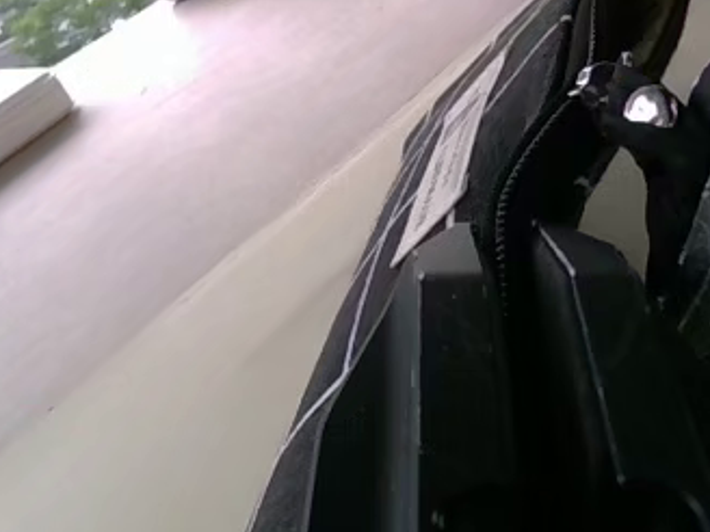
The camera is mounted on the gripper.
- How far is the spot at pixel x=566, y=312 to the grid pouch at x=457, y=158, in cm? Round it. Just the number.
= 5
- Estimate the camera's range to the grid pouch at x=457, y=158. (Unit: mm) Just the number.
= 121
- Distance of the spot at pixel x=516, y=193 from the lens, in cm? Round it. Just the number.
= 11
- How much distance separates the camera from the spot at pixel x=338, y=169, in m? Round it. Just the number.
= 0.29
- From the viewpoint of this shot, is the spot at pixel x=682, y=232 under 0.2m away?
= Yes
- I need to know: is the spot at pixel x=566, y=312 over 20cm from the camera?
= No
